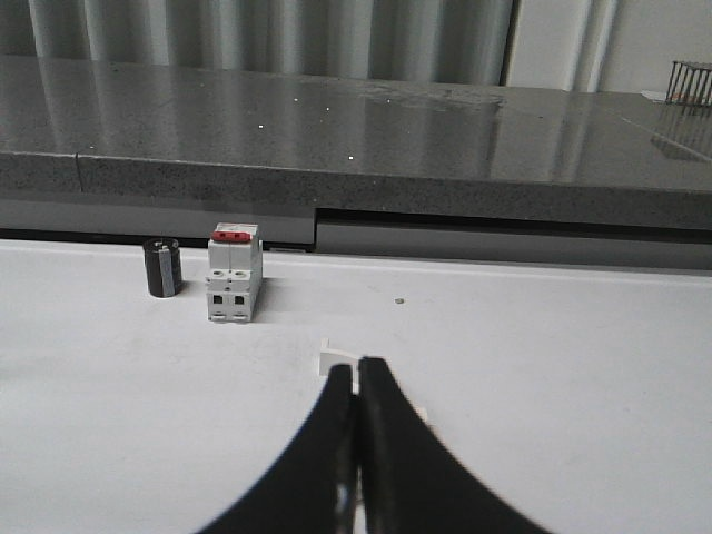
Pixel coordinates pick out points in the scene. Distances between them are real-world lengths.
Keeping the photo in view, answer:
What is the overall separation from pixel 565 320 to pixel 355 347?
19.7 cm

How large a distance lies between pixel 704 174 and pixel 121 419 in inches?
25.09

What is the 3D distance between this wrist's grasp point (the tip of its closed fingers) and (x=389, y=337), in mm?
342

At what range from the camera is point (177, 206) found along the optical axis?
0.566 metres

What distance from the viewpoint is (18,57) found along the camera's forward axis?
1093 millimetres

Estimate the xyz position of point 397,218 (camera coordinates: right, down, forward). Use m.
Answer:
(0.049, -0.038, 0.588)

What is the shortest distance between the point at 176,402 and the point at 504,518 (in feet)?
1.136

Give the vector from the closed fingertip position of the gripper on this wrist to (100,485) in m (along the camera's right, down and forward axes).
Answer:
(-0.144, 0.097, 0.192)

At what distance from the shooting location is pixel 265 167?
546 millimetres

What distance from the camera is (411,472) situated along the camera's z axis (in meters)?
0.073

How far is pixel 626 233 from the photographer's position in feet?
1.949

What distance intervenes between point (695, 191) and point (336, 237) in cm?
36.8

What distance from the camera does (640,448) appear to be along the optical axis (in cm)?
35.9

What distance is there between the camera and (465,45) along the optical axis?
1.248m

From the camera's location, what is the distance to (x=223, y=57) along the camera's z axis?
1.218m

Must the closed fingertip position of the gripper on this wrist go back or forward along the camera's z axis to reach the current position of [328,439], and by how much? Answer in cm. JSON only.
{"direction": "back", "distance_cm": 3.4}

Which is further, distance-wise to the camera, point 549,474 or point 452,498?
point 549,474

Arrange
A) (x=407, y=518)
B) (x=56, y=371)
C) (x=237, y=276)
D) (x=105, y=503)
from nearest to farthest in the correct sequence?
(x=407, y=518) < (x=105, y=503) < (x=56, y=371) < (x=237, y=276)

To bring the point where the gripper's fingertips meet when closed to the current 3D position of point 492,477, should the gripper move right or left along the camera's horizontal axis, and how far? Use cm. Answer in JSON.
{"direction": "right", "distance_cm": 8.1}

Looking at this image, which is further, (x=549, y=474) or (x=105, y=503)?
(x=549, y=474)

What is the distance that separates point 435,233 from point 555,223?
0.435 ft

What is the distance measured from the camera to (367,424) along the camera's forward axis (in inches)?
3.50

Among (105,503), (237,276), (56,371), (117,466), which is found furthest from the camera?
(237,276)

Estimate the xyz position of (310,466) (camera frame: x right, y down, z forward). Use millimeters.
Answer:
(-6, 29, 75)

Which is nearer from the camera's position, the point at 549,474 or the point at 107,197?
the point at 549,474

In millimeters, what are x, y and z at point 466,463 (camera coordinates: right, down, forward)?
(70, 129, 339)

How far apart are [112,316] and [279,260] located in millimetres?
169
